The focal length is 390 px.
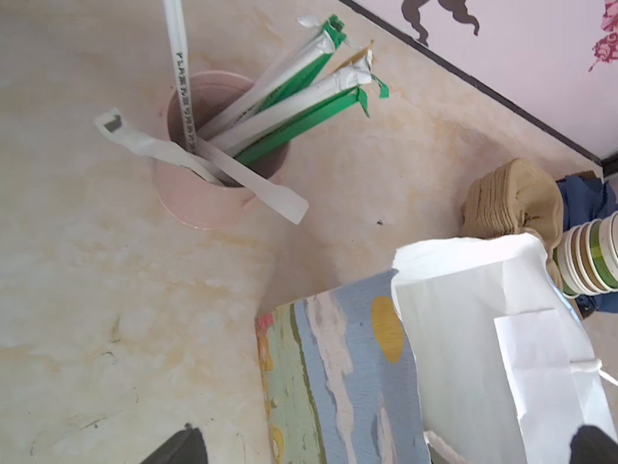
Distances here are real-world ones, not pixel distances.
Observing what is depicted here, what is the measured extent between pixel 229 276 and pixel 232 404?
0.111 m

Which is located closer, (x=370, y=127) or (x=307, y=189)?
(x=307, y=189)

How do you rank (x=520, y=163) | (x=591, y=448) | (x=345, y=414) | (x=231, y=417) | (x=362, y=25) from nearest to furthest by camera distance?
(x=591, y=448) < (x=345, y=414) < (x=231, y=417) < (x=520, y=163) < (x=362, y=25)

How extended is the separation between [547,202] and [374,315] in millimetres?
408

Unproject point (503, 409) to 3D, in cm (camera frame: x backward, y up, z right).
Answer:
(-24.0, -11.2, 13.2)

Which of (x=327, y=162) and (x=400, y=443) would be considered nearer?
(x=400, y=443)

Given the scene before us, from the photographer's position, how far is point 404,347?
17.7 centimetres

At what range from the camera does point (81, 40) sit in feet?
1.340

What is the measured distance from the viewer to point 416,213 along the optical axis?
0.516 m

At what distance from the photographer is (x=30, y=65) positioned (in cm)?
38.8

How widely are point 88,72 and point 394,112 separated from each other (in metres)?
0.354

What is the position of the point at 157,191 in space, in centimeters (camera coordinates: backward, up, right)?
(-39.7, 3.6, -13.6)

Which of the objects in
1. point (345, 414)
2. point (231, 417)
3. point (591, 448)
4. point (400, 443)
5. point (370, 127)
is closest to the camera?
point (591, 448)

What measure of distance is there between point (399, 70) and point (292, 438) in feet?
1.586

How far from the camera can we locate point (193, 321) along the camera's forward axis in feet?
1.257

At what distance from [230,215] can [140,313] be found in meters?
0.109

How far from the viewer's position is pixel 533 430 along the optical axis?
228 mm

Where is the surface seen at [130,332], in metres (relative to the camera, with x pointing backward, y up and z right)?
(-0.363, -0.079, -0.145)

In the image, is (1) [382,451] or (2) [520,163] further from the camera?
(2) [520,163]

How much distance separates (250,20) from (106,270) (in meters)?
0.310

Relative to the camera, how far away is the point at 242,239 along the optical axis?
1.371 feet

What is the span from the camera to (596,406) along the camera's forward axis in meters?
0.213

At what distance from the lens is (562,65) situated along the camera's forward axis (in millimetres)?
623
